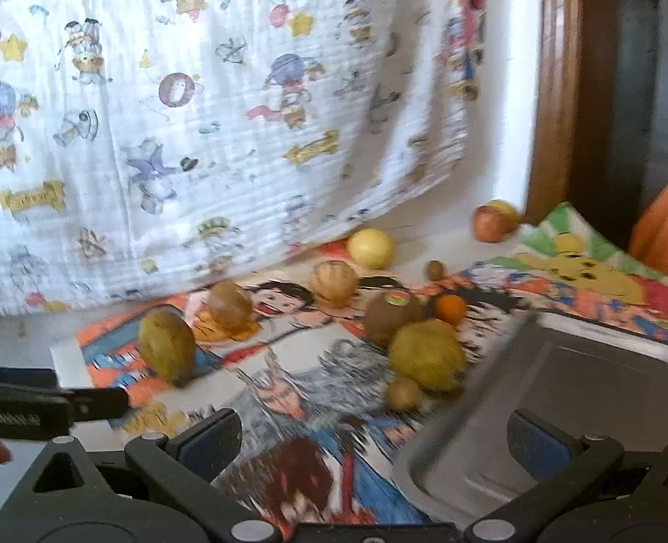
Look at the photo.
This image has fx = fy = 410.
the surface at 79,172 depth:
33 cm.
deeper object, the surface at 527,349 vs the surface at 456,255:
The surface at 456,255.
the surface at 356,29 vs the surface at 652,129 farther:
The surface at 652,129.
